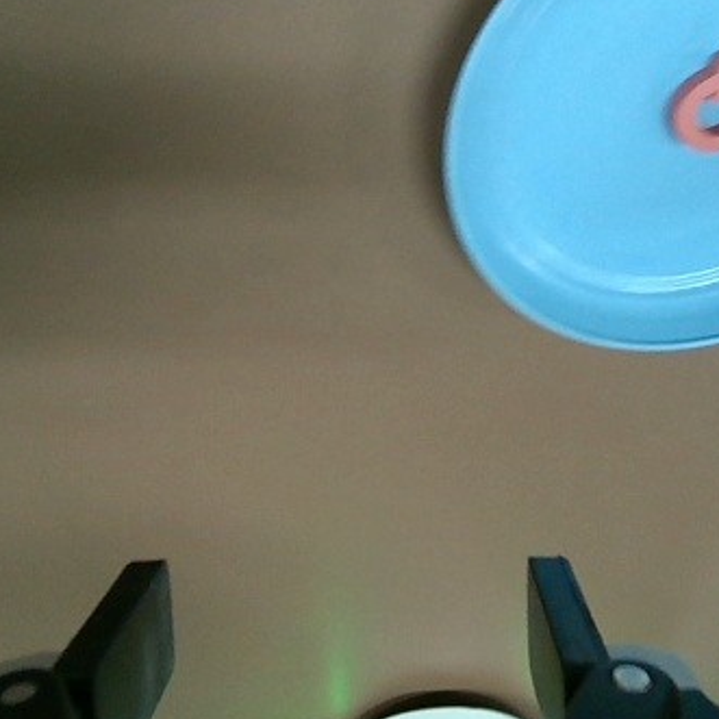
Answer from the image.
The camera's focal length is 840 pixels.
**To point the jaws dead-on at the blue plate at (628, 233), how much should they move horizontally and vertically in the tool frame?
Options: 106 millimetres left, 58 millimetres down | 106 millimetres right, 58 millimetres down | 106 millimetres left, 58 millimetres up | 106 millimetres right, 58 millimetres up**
106 millimetres right, 58 millimetres up

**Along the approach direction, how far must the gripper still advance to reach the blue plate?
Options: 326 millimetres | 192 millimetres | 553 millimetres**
192 millimetres

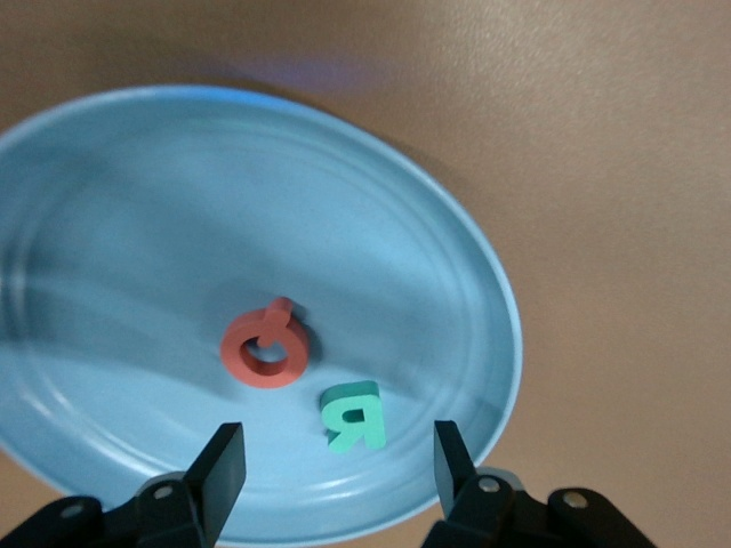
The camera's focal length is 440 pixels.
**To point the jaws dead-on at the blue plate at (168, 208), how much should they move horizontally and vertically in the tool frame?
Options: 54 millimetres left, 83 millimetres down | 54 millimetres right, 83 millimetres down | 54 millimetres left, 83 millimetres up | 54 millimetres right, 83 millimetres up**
54 millimetres left, 83 millimetres up

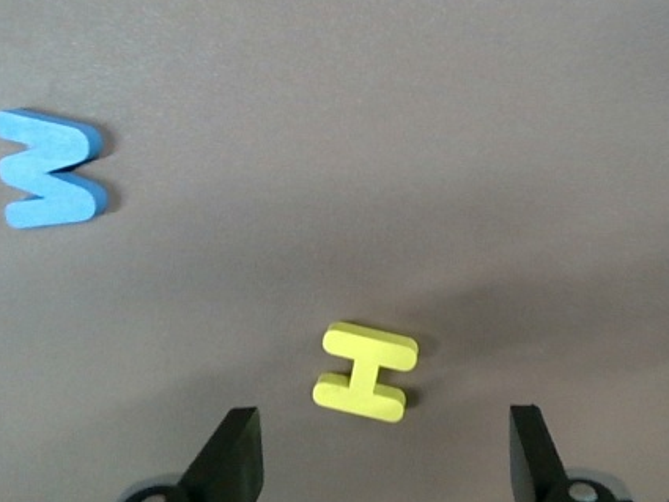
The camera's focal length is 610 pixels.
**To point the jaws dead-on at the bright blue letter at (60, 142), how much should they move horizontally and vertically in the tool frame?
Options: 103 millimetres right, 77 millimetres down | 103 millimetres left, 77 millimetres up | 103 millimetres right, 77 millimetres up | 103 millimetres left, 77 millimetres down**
103 millimetres left, 77 millimetres up

